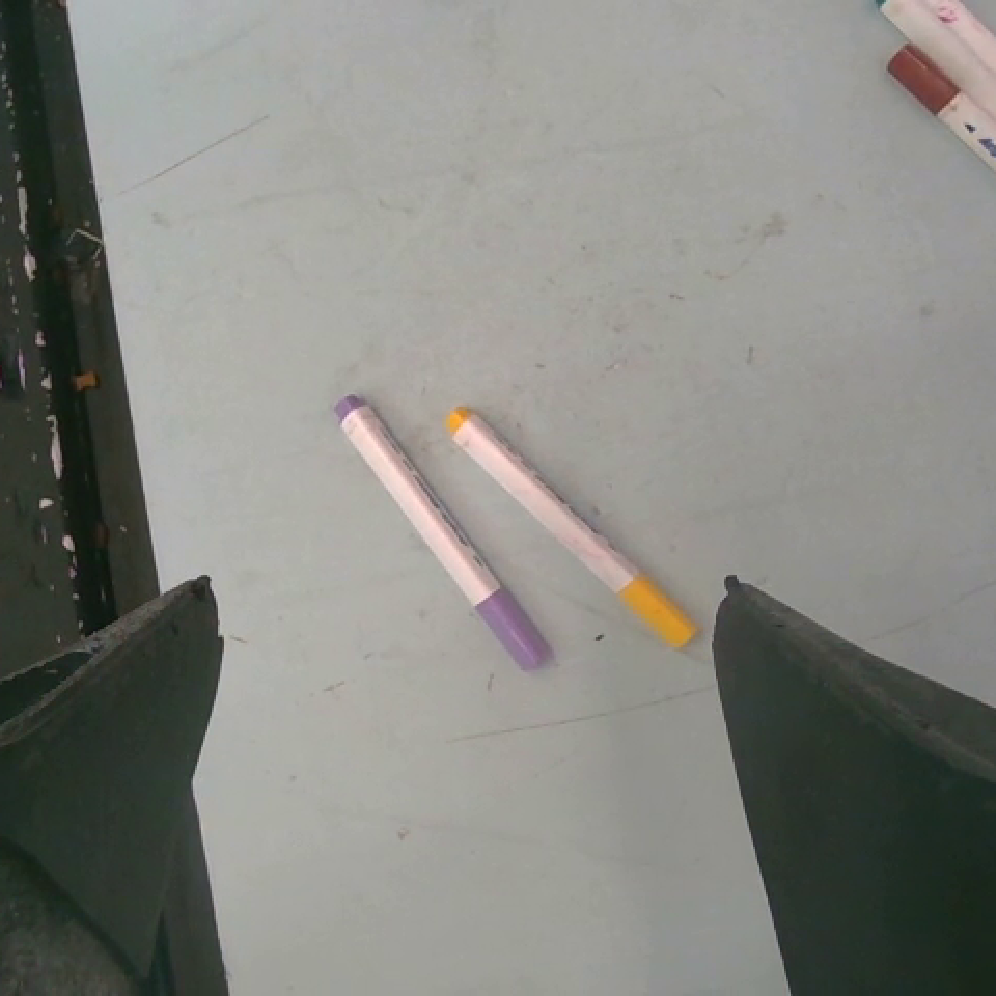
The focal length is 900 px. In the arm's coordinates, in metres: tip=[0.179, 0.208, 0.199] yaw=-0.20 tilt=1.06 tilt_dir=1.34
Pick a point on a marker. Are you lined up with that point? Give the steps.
Marker: at (476, 436)
Spot straight below the gripper: (443, 629)
Offset right in the image ≈ 0.012 m
Offset up in the image ≈ 0.071 m
Image right, in the arm's axes = (cos(yaw), sin(yaw)) = (cos(-0.20), sin(-0.20)) = (0.980, -0.199)
Image up, in the arm's axes = (-sin(yaw), cos(yaw)) = (0.199, 0.980)
Move = offset right × image right + offset up × image up = 0.012 × (0.980, -0.199) + 0.071 × (0.199, 0.980) = (0.026, 0.067) m
New position = tip + move = (0.179, 0.208) + (0.026, 0.067) = (0.205, 0.275) m
Distance to move = √(0.026² + 0.067²) = 0.072 m
Lined up (within 0.02 m)? 0.072 ≥ 0.02, so no
